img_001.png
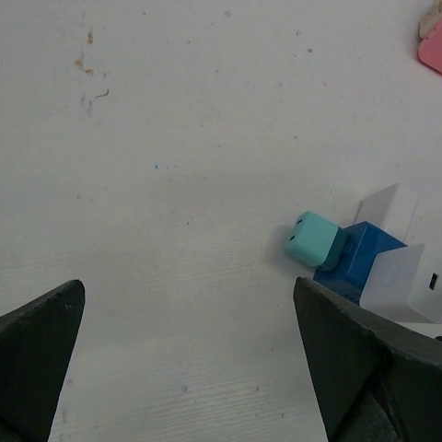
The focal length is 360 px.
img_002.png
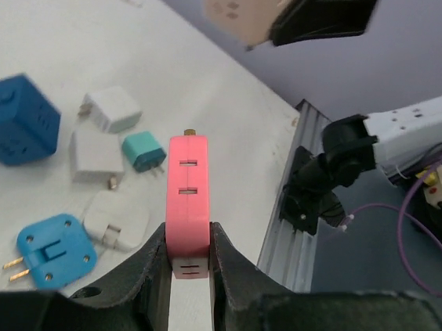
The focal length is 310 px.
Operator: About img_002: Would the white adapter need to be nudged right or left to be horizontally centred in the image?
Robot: right
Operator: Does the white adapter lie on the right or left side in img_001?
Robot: right
